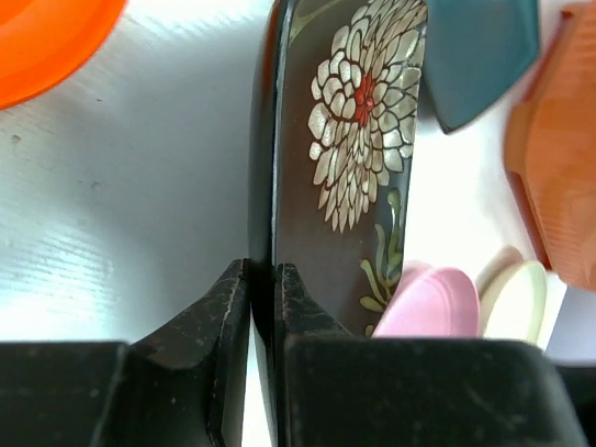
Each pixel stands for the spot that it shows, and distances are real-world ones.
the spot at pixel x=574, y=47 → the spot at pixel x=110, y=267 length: 46.3 cm
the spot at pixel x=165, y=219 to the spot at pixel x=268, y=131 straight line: 9.8 cm
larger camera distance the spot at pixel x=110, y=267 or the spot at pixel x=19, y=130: The spot at pixel x=110, y=267
